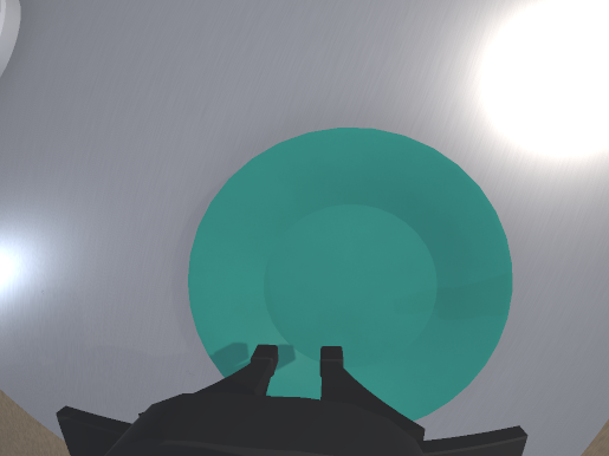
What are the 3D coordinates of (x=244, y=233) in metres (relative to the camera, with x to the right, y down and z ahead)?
(-0.028, 0.003, 0.165)

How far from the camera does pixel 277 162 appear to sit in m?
0.150

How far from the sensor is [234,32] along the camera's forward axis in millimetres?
161

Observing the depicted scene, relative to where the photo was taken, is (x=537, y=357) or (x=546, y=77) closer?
(x=546, y=77)

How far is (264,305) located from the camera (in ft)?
0.582

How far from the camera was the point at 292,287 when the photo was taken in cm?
17.4

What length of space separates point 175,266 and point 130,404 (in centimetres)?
12.0

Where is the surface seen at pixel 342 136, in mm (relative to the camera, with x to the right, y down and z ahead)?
(16, -38, 144)

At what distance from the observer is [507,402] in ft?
0.575

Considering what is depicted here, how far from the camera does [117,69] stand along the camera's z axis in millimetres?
171

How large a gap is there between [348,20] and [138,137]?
4.98 inches

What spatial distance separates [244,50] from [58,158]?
0.450 ft

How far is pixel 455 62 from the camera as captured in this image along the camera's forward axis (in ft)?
0.491

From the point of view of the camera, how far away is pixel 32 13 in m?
0.173

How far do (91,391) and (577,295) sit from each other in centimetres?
33.6
